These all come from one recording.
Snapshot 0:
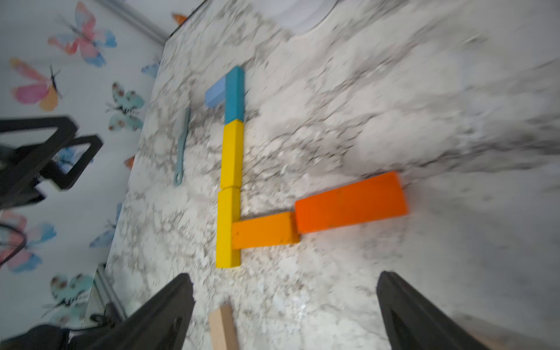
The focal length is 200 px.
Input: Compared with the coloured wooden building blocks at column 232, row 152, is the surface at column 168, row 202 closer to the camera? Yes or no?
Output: No
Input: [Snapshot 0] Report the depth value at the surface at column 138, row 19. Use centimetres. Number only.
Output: 61.7
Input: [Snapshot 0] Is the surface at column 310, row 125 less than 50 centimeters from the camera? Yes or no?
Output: Yes
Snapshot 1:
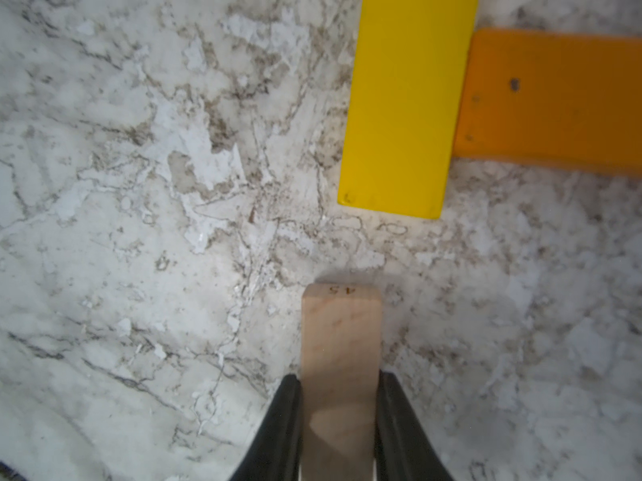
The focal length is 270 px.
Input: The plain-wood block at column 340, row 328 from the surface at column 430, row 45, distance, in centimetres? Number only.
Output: 7.7
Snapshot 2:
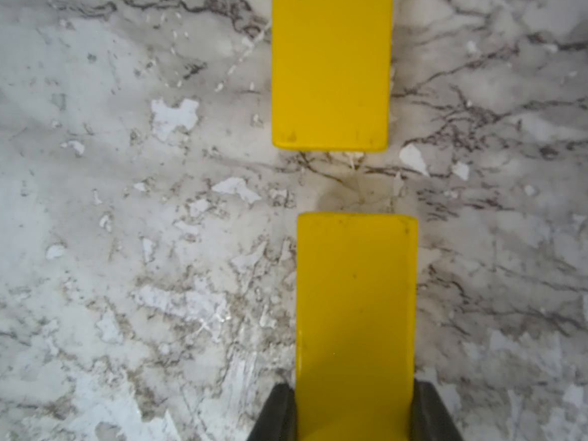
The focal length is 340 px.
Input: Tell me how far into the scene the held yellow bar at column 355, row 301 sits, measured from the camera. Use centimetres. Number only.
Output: 7.7
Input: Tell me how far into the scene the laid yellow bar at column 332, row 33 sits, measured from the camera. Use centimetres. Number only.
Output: 8.0
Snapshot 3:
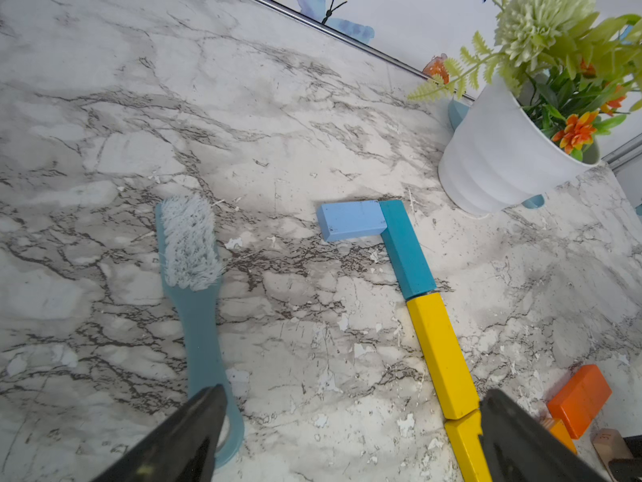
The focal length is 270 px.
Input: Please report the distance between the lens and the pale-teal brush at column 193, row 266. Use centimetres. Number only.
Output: 18.6
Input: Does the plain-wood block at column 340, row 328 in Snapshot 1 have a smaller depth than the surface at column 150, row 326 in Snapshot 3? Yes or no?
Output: Yes
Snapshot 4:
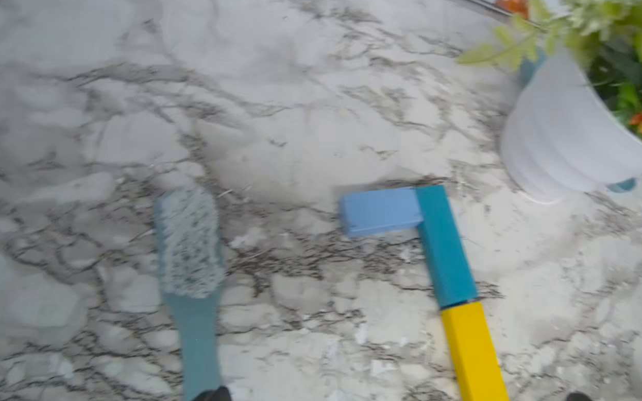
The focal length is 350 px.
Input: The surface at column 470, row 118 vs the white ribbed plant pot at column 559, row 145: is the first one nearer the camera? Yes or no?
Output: No
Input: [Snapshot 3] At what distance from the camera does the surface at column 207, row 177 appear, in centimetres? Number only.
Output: 23.2
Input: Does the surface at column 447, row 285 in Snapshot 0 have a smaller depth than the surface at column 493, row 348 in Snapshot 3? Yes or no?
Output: Yes
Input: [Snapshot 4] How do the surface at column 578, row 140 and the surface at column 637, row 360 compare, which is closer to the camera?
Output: surface at column 578, row 140
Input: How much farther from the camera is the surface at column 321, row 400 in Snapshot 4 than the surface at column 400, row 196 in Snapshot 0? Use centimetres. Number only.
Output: 8.9
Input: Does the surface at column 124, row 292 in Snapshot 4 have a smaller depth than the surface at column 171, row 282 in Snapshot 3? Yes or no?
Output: No
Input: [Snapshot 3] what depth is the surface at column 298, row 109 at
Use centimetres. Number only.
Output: 29.8
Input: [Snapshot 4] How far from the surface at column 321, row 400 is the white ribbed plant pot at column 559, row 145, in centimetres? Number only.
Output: 24.4
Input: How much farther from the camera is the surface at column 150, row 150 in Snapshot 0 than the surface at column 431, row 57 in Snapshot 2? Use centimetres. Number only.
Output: 44.2
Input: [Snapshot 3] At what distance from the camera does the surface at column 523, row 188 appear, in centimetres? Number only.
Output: 24.9
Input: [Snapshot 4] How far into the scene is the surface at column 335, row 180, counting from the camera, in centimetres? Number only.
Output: 28.0
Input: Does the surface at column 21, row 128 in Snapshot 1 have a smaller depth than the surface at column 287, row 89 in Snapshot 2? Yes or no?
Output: No
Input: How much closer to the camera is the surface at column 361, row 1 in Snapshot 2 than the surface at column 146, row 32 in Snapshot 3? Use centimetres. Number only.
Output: 19.8
